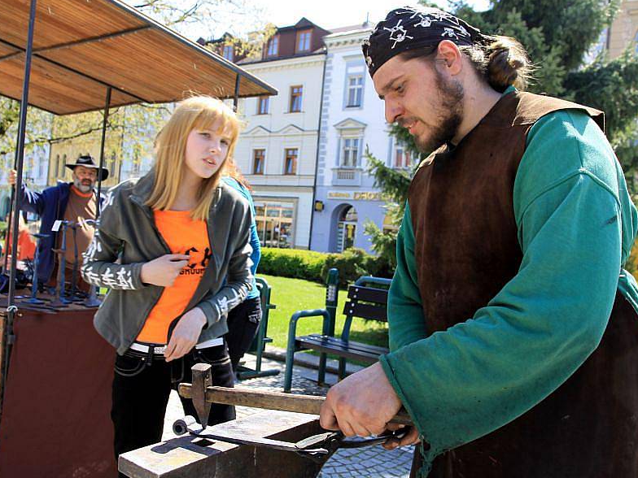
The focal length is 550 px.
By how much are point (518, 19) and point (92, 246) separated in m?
7.95

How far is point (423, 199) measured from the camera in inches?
56.8

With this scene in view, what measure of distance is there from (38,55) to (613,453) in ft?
15.0

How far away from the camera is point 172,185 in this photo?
2.22 meters

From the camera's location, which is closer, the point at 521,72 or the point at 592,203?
the point at 592,203

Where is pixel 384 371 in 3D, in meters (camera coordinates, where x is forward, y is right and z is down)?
(1.01, 0.12, 0.24)

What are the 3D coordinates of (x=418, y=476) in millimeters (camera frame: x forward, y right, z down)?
(1388, 250, 598)

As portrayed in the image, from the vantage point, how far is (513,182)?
1.14 meters

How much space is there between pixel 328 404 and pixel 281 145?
2933 centimetres

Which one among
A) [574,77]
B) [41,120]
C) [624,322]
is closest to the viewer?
[624,322]

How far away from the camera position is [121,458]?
112 centimetres

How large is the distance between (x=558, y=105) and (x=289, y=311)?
30.2ft

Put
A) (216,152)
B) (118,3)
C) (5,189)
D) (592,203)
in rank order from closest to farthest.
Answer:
(592,203) < (216,152) < (118,3) < (5,189)

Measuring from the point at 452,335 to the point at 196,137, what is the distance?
1.55 meters

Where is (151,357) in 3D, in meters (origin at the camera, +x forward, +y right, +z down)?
(2.17, -0.66, 0.46)

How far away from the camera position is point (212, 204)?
233cm

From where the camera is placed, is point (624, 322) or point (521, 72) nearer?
point (624, 322)

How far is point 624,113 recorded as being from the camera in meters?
8.85

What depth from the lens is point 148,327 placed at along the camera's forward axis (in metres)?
2.20

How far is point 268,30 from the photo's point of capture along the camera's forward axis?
14.4 meters

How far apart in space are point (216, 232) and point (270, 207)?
28.0 meters

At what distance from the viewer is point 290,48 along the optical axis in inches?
1185

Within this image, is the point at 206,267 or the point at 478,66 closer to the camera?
the point at 478,66
